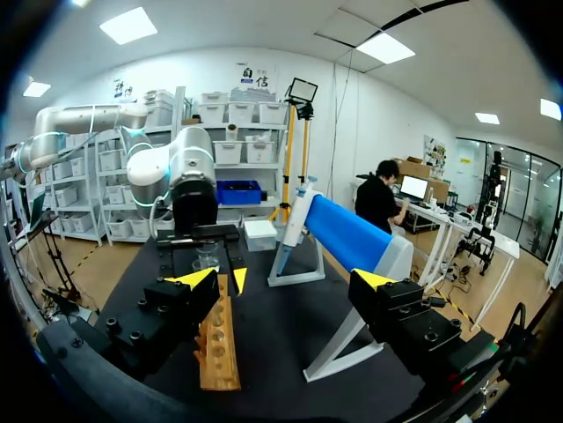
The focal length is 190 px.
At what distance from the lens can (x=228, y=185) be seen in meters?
2.243

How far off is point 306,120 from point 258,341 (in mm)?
2075

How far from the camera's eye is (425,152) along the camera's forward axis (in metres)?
3.118

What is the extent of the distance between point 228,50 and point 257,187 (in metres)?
1.979

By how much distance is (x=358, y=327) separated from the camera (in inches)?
6.89

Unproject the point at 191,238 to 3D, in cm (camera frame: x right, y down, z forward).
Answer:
(-14.4, 5.0, 25.7)

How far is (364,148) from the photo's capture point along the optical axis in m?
2.728

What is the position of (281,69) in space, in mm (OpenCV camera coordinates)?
(-45, -1876, 2057)

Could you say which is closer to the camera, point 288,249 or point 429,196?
point 288,249

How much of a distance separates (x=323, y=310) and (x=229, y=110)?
6.202 ft

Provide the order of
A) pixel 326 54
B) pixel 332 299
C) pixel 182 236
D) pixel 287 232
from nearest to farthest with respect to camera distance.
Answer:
1. pixel 182 236
2. pixel 287 232
3. pixel 332 299
4. pixel 326 54

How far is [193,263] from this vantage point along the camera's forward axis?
517mm

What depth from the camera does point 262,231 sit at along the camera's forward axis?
658 mm

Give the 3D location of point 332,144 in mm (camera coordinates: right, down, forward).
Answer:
(700, -904, 2564)

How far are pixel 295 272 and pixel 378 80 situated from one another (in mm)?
3483

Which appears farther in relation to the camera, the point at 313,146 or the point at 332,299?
the point at 313,146

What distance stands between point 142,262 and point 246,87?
232.5 centimetres

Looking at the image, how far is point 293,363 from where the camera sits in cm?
24.8

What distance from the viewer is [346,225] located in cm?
25.0

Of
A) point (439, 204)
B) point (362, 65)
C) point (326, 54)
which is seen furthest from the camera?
point (439, 204)

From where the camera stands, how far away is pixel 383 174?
58.39 inches

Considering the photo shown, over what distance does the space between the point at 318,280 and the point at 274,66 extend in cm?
262.0

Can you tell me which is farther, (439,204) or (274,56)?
(439,204)
